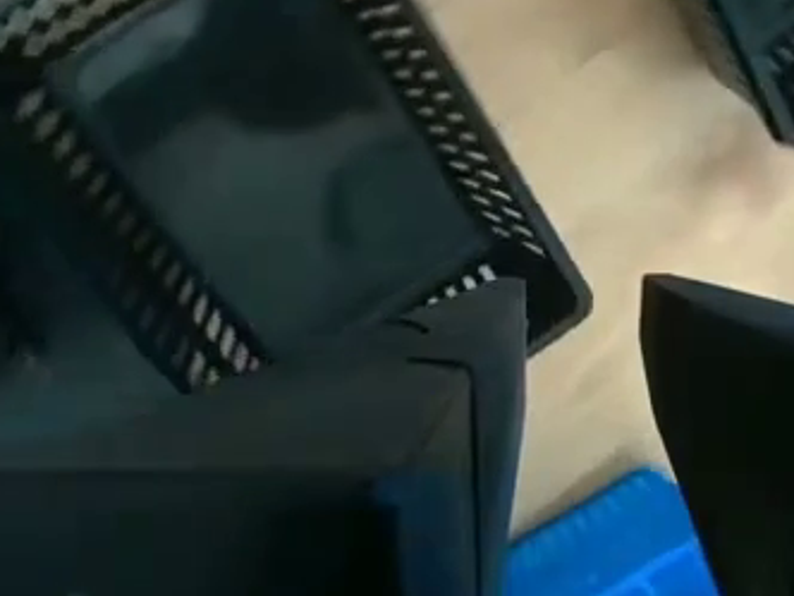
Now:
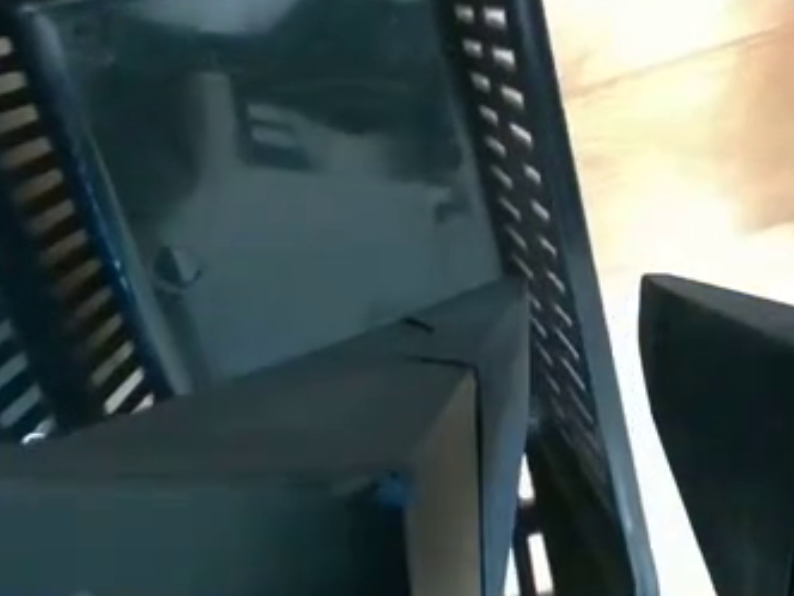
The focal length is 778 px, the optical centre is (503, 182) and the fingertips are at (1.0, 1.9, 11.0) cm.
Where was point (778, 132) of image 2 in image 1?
out of view
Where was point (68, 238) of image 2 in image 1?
[125, 216]
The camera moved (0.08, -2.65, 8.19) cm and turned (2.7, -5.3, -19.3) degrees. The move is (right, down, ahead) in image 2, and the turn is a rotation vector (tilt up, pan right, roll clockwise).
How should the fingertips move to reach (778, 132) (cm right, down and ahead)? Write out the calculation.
Same point in image 1: out of view, so can't triangulate
Estimated depth ≈ 19.3 cm
Right of the camera = (x - centre x) * depth / focal length = (778 - 503) * 19.3 / 778 = 6.8 cm
Down from the camera = (y - centre y) * depth / focal length = (132 - 182) * 19.3 / 778 = -1.2 cm
From the fingertips = (right, down, depth) - fingertips = (6.8, -1.2, 19.3) - (1.0, 1.9, 11.0) = (5.8, -3.1, 8.3) cm
Would closing now pinch that exact spot? no
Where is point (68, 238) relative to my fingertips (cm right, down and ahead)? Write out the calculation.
Same point in image 1: (125, 216)
Lens distortion: small
Without the rotation = (125, 216) rotated by (-2.7, 5.3, 19.3) degrees = (213, 140)
Parallax in x = 213 - 68 = 145 px
Pixels from centre = 213 - 503 = -290 px
Depth = (focal length * move right - pixels from centre * move ahead) / parallax = (778 * 0.08 - (-290) * 8.19) / 145 = (62.24 - (-2375.1)) / 145 = 2437.34 / 145 = 16.8 cm
Right of the camera = (x - centre x) * depth / focal length = (68 - 503) * 16.8 / 778 = -9.4 cm
Down from the camera = (y - centre y) * depth / focal length = (238 - 182) * 16.8 / 778 = 1.2 cm
From the fingertips = (right, down, depth) - fingertips = (-9.4, 1.2, 16.8) - (1.0, 1.9, 11.0) = (-10.4, -0.7, 5.8) cm
Would closing now pinch that exact spot? no
